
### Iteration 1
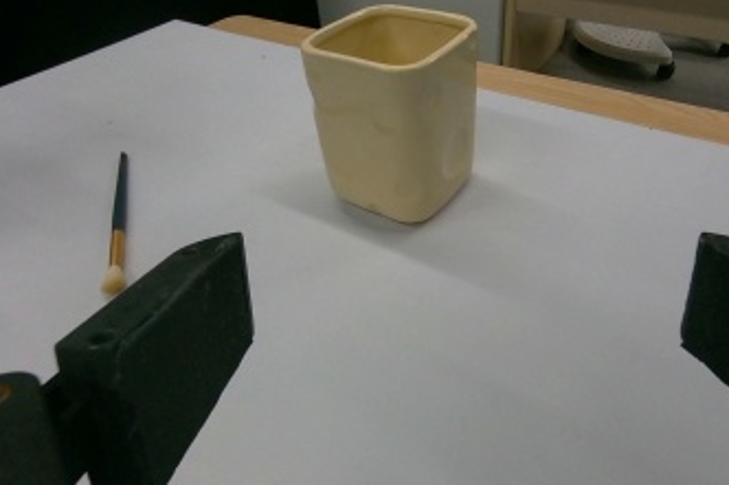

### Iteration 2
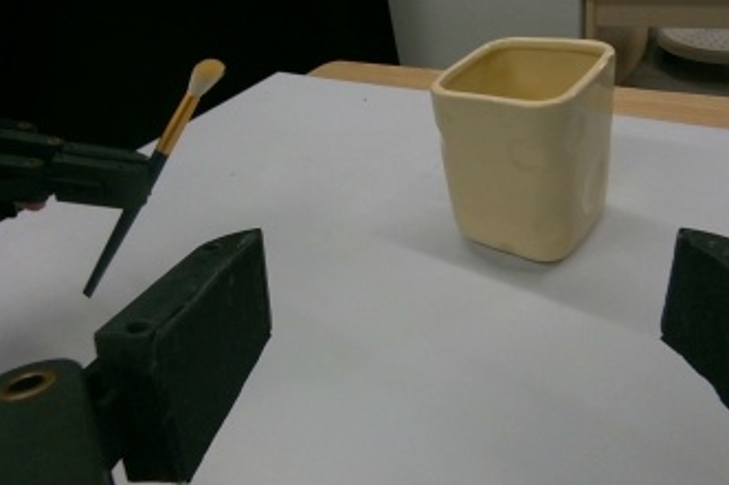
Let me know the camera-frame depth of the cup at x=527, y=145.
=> ~9.1 inches
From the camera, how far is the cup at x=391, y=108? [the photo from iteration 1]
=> ~9.6 inches
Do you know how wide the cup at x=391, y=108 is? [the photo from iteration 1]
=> ~3.8 inches
